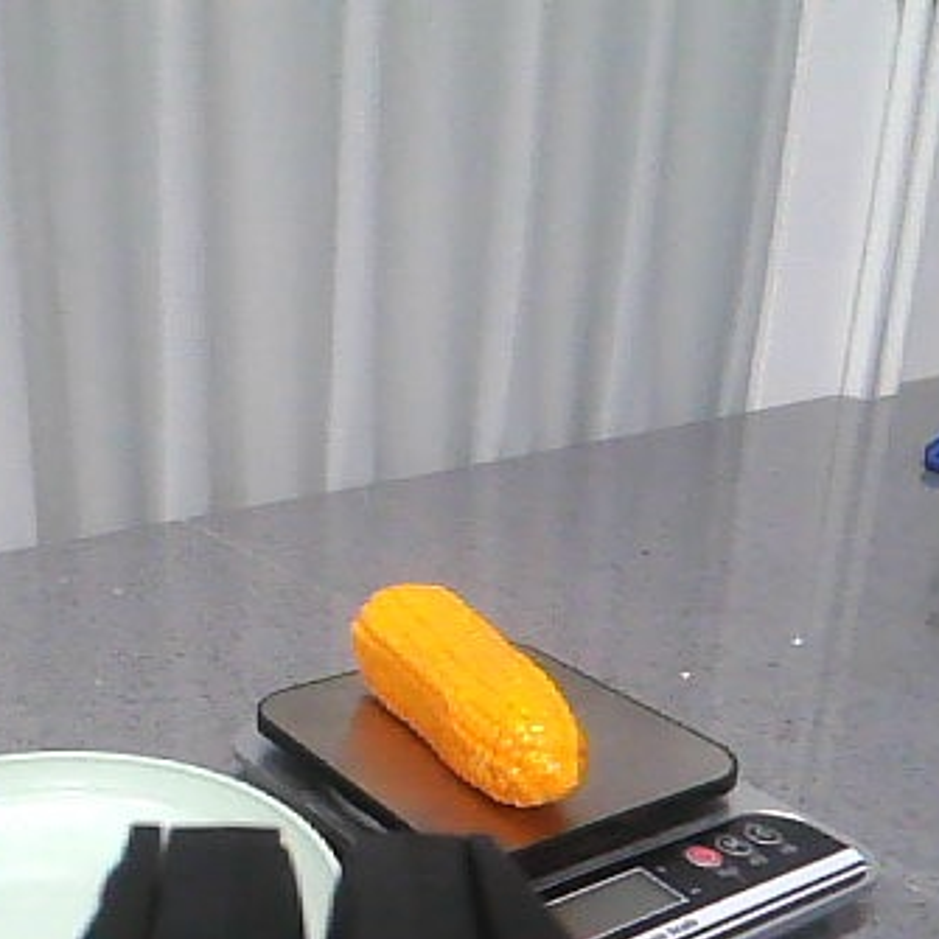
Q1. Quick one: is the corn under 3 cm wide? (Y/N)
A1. N

